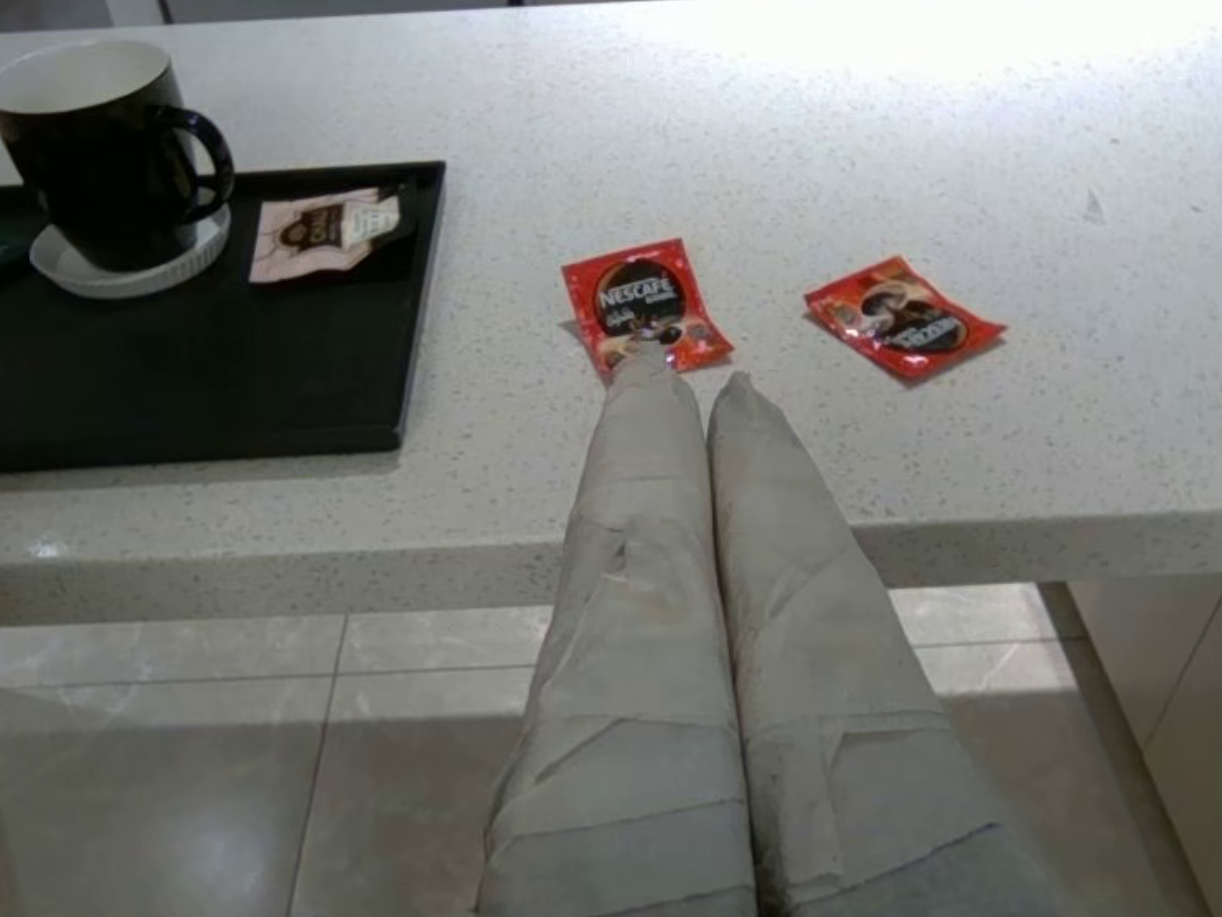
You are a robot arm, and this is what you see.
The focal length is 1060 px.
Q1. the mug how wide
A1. 8.7 centimeters

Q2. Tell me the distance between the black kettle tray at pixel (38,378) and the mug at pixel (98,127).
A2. 12.3 centimeters

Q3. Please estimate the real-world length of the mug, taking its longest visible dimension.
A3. 12.2 centimeters

